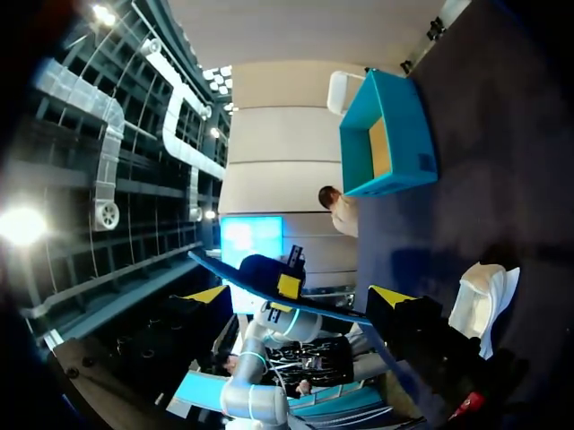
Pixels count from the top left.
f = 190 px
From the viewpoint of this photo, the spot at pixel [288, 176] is 2.10m away.
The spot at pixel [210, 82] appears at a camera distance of 4.09m.
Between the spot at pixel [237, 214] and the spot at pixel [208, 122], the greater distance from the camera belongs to the spot at pixel [208, 122].
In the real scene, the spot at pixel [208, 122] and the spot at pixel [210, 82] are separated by 1.45m, point to point.
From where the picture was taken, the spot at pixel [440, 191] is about 0.35m away.
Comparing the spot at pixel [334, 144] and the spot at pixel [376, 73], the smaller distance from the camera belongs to the spot at pixel [376, 73].
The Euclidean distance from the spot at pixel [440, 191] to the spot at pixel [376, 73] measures 0.34m.
